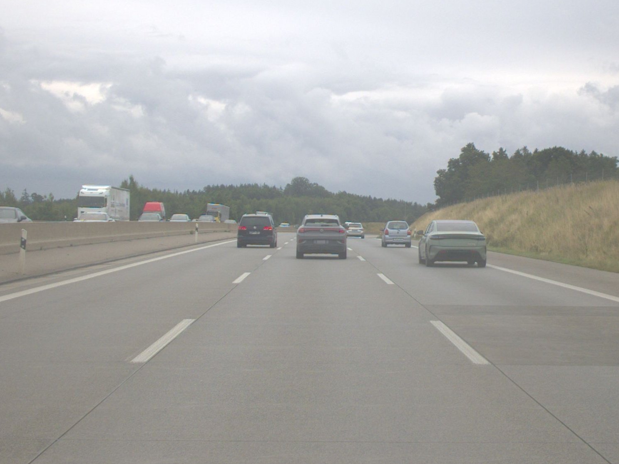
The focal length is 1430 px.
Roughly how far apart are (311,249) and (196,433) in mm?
39822

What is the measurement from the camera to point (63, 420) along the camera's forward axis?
413 inches

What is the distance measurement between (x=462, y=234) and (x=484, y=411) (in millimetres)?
31215

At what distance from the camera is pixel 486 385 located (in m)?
12.8

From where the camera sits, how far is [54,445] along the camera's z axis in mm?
9362

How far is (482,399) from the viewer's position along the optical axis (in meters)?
11.9

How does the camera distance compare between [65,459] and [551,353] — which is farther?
[551,353]

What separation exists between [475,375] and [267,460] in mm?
5160

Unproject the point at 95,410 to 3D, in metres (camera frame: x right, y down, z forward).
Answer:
(-1.64, 1.36, 10.99)

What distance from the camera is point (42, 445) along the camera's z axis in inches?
369

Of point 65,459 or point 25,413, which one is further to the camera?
point 25,413

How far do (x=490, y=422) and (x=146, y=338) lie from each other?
7570 mm

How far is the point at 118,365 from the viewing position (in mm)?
14183

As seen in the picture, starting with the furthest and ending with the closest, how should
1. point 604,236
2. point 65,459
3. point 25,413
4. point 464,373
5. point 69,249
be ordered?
point 604,236 > point 69,249 > point 464,373 > point 25,413 > point 65,459

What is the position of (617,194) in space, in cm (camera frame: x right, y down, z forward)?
(1725, -206, 7956)

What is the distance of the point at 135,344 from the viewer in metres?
16.5

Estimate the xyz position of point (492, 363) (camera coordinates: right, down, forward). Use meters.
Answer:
(1.89, 1.36, 14.75)

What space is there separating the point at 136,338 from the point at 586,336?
566 centimetres

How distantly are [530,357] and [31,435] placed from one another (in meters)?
7.10

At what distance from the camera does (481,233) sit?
139 feet

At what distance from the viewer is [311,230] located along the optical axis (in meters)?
49.8

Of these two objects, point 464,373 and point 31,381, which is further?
point 464,373

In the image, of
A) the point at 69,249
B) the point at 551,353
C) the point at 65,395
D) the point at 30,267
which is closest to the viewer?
the point at 65,395
